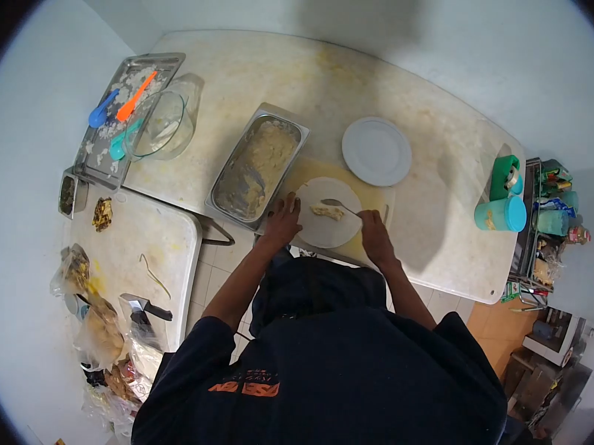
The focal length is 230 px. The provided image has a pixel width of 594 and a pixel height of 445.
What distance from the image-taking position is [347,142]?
2.131 feet

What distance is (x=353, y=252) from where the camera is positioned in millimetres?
635

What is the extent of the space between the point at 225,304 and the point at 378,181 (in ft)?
1.780

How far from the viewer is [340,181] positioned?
0.667m

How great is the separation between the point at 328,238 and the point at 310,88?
491 millimetres

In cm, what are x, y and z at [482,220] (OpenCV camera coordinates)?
(67.4, -1.5, 63.3)

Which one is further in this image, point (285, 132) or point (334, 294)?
point (285, 132)

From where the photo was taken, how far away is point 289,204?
621mm

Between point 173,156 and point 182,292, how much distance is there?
447 millimetres

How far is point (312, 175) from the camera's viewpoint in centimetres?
67.2

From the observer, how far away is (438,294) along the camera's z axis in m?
1.413

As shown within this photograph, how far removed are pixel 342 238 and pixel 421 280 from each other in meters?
0.310

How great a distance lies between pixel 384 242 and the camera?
50.6 centimetres

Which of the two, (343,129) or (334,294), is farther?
(343,129)

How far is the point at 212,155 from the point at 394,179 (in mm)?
585

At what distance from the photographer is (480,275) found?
0.633 meters

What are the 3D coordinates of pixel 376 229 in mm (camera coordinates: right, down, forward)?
(186, 16, 516)

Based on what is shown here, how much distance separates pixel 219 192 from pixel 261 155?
0.168 m

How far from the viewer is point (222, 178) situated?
0.630 meters

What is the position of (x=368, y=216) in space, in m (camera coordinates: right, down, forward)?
(0.173, -0.016, 0.538)
